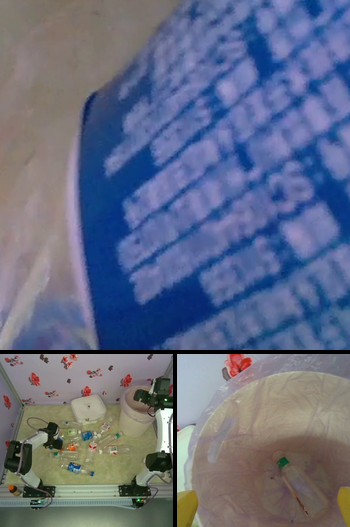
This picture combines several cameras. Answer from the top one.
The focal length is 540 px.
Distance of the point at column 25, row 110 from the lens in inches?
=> About 4 inches from the camera.
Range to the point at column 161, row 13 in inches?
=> It's about 4 inches away.
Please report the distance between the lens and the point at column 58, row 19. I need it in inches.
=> It's 4 inches away.
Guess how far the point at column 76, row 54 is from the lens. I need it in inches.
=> Its depth is about 4 inches.
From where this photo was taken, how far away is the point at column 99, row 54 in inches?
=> Estimated at 4 inches.
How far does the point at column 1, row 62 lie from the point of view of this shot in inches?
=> 4 inches.
